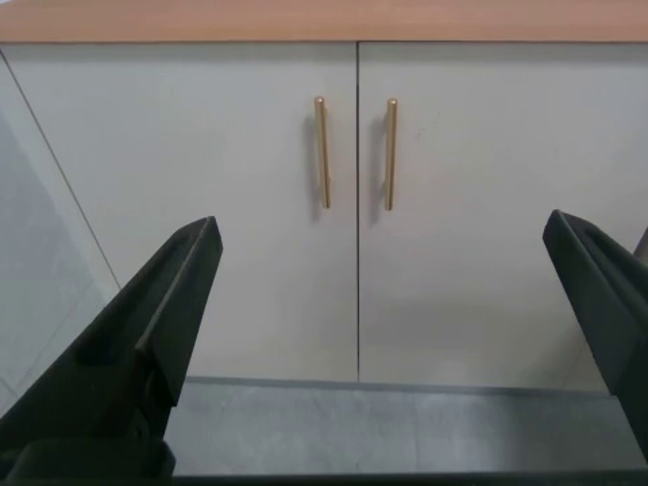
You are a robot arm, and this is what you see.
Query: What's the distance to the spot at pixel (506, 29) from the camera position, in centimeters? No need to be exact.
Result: 42 centimeters.
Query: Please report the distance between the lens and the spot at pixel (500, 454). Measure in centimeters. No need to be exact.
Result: 83 centimeters.
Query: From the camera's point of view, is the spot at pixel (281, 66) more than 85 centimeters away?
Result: No.
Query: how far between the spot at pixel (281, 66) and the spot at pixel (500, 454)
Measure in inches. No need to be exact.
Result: 32 inches.
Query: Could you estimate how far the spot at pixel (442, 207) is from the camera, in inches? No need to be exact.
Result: 23 inches.
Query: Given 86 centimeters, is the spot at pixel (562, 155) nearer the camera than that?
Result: Yes.
